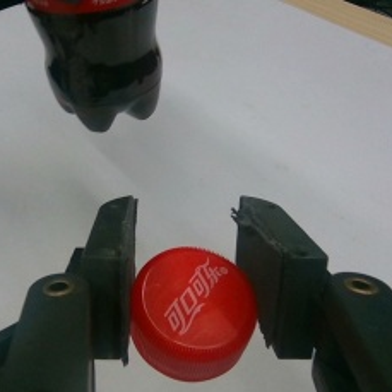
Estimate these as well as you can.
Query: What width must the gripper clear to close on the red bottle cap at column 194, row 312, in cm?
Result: roughly 2.7 cm
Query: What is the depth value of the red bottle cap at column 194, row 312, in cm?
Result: roughly 8.0 cm
